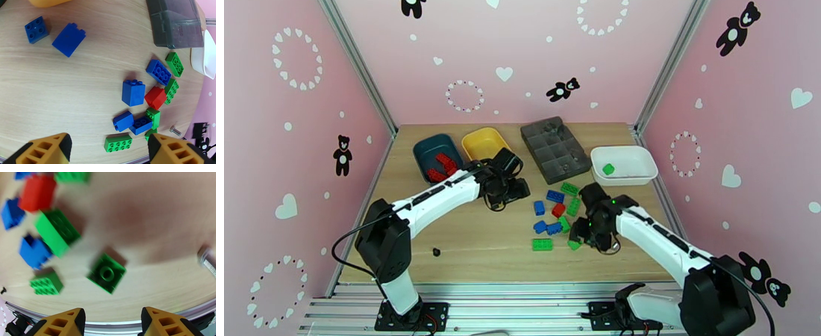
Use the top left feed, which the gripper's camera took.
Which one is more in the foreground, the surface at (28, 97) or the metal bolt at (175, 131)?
surface at (28, 97)
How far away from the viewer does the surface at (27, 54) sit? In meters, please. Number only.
0.139
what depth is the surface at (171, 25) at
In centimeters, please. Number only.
16.3
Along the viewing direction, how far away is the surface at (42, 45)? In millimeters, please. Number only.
147
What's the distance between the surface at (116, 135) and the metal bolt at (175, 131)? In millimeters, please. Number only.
242
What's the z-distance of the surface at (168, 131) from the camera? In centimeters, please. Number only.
34.7
